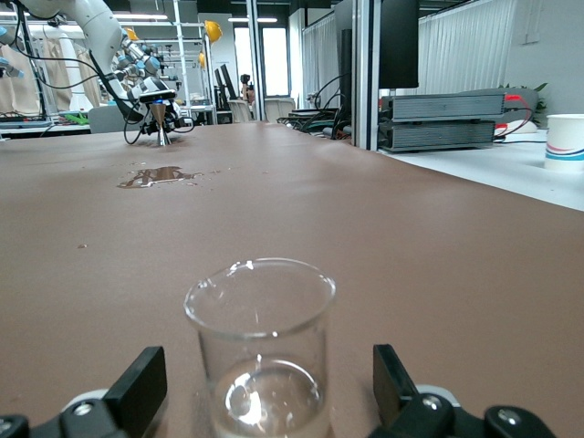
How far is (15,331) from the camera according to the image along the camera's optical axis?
203 mm

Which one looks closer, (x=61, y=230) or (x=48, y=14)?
(x=61, y=230)

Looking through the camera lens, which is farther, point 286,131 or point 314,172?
point 286,131

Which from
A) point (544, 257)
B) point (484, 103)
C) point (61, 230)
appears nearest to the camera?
point (544, 257)

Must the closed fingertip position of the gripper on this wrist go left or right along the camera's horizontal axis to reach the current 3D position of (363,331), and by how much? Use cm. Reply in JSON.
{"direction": "right", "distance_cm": 4.8}

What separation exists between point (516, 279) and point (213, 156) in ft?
2.212

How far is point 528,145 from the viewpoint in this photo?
2.679 ft

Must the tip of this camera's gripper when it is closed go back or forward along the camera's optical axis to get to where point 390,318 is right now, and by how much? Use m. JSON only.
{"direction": "forward", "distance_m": 0.037}

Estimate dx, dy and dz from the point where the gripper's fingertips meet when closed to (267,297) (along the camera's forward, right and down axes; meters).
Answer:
(0.063, -0.006, -0.011)

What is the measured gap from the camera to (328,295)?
22.5 cm

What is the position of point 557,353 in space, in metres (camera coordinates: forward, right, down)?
(0.168, 0.126, 0.064)

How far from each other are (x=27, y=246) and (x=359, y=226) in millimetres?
313

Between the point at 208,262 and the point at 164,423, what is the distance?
148 mm

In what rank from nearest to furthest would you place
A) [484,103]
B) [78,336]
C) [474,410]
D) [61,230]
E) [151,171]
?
[474,410], [78,336], [61,230], [151,171], [484,103]

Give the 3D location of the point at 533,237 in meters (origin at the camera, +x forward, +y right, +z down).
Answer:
(0.296, 0.202, 0.015)

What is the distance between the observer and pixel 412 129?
772 millimetres

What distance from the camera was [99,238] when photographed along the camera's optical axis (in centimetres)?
33.9

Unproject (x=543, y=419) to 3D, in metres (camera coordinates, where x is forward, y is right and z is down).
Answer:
(0.135, 0.096, 0.077)

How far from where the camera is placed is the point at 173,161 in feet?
2.496

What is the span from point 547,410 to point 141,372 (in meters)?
0.156

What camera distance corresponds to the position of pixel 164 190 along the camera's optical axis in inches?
20.23

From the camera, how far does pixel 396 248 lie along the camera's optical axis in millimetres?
289

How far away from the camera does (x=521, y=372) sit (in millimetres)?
157

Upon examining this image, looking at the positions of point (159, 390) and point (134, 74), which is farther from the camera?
point (134, 74)

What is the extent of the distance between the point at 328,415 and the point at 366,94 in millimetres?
619

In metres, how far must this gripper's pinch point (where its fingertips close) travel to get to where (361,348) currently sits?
0.047

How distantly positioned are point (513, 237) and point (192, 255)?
271mm
